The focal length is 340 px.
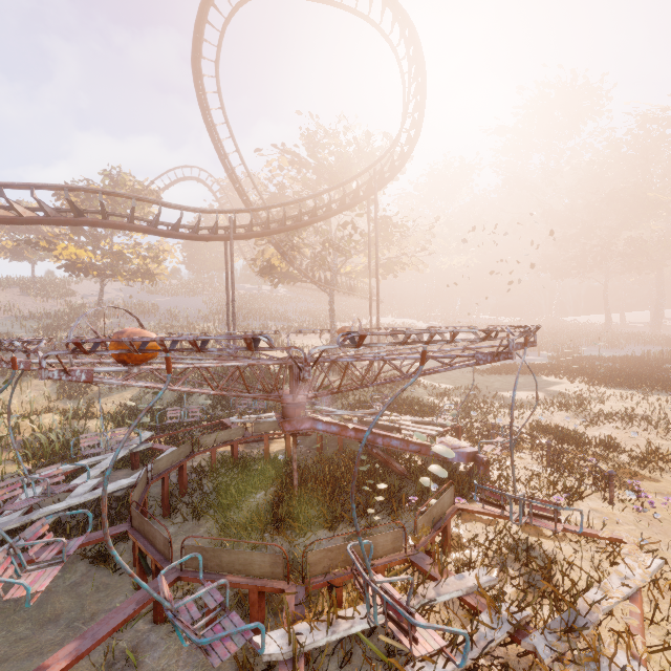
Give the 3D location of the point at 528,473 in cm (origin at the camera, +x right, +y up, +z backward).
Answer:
(509, -363, -884)

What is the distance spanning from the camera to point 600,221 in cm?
4828

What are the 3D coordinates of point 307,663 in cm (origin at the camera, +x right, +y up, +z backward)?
(-34, -398, -408)

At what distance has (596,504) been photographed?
24.6ft

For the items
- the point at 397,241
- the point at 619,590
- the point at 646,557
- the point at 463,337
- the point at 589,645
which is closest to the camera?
the point at 589,645

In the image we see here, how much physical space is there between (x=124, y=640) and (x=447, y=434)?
10.4 m

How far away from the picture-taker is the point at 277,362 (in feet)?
23.7

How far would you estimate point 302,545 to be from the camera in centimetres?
637

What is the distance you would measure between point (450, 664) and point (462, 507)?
317 centimetres

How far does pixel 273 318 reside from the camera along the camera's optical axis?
162 ft

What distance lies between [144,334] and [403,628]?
3.92m

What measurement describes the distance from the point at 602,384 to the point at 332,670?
19450 millimetres

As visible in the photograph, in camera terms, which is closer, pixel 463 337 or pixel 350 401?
pixel 350 401

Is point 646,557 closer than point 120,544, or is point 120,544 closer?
point 646,557

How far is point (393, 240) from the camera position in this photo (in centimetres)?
2898

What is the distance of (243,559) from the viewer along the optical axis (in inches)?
181

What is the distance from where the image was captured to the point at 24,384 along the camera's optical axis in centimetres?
2080

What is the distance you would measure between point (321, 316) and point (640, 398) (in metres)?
41.8

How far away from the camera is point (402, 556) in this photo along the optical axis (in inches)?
197

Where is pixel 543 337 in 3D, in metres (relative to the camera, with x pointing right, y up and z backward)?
(26.09, -0.20, -42.06)

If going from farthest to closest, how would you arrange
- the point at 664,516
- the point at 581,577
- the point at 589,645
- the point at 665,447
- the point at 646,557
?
the point at 665,447, the point at 664,516, the point at 581,577, the point at 646,557, the point at 589,645

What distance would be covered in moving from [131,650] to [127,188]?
36545 mm

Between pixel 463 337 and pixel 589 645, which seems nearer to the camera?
pixel 589 645
